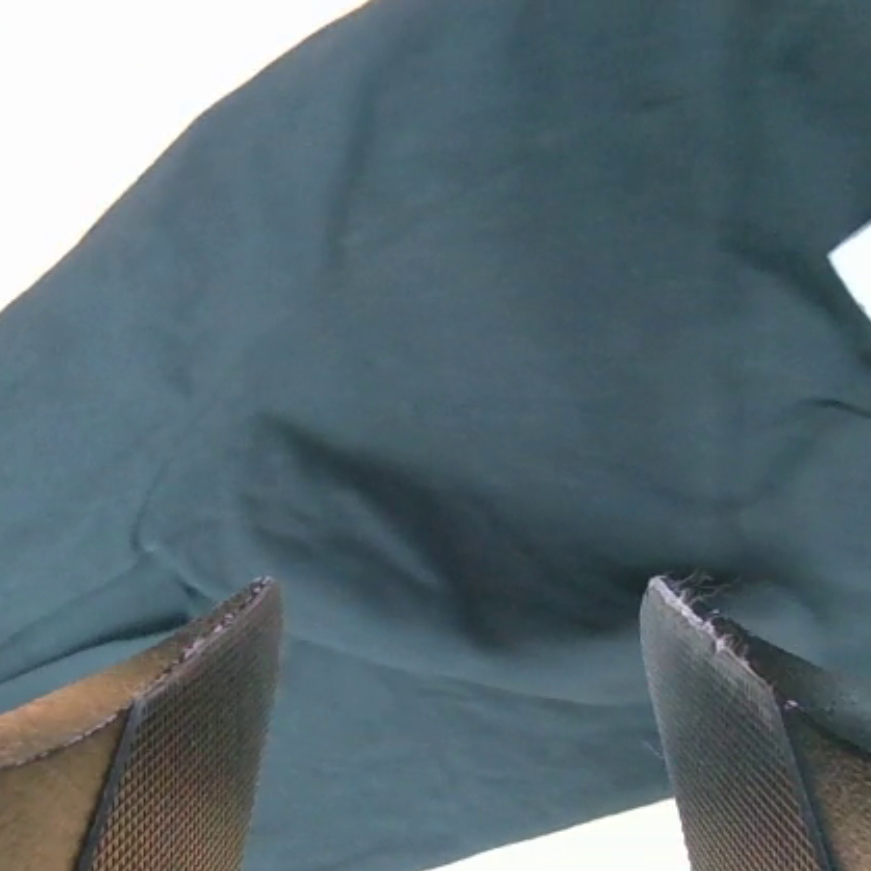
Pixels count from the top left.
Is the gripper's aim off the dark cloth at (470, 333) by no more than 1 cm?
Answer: nope
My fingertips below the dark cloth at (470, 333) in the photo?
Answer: yep
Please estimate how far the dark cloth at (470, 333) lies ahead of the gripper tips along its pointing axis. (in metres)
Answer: 0.113
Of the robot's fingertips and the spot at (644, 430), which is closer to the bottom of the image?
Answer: the robot's fingertips
